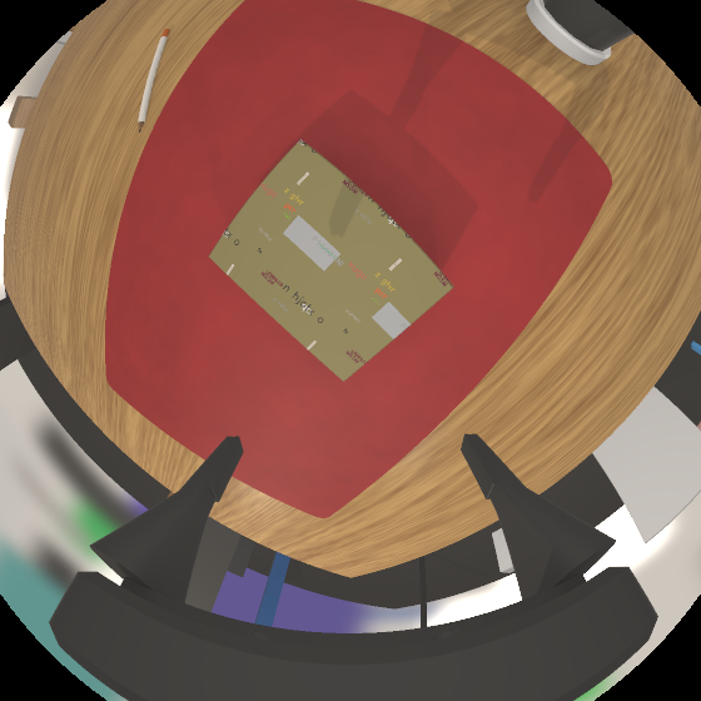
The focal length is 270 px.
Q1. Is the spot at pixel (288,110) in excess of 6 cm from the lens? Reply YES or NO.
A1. YES

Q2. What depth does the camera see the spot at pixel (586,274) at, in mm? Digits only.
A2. 157

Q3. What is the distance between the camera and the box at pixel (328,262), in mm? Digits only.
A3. 139

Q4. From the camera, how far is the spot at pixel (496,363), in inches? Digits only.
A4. 7.9

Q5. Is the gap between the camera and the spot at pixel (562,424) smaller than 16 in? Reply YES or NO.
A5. YES

